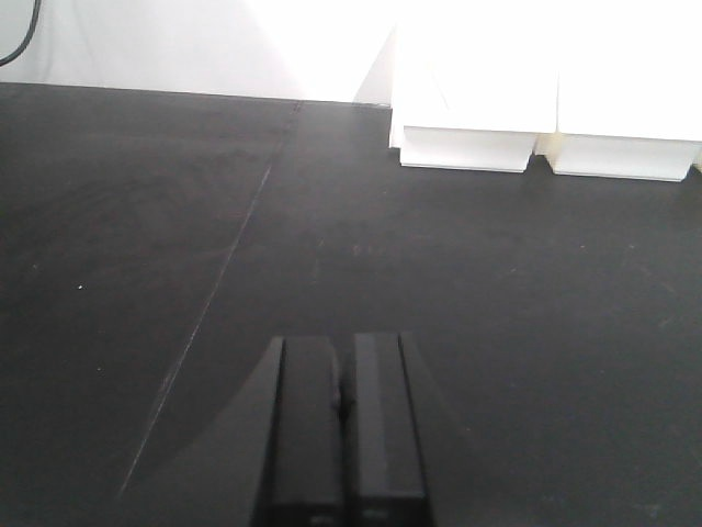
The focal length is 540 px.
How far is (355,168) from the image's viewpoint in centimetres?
55.9

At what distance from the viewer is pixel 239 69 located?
2.446 feet

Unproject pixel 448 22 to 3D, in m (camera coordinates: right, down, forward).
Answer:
(0.136, -0.269, 0.677)

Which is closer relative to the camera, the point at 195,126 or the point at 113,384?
the point at 113,384

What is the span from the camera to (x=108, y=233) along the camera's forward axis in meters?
0.438

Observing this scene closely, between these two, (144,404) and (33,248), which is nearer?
(144,404)

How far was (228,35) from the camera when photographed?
0.722 m

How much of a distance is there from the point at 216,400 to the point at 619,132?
0.437m

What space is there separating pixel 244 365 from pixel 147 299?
96 millimetres

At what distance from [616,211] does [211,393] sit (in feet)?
1.292

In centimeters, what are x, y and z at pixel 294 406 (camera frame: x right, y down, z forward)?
(-0.7, 2.8, 9.0)

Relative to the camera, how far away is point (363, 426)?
0.084m

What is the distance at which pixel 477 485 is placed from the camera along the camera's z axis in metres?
0.070

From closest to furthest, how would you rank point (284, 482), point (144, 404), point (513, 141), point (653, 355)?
point (284, 482) → point (144, 404) → point (653, 355) → point (513, 141)

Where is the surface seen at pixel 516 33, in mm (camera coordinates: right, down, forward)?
(208, -241, 641)

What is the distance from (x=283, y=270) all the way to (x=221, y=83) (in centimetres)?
44.6

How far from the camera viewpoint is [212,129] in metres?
0.638

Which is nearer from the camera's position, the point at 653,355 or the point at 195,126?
the point at 653,355

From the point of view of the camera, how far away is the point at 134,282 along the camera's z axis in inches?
15.15

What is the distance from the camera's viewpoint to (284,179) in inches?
20.91

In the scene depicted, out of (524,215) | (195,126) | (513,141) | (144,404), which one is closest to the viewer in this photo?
(144,404)

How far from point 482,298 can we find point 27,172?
1.443 feet

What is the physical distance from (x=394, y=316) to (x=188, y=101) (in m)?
0.492
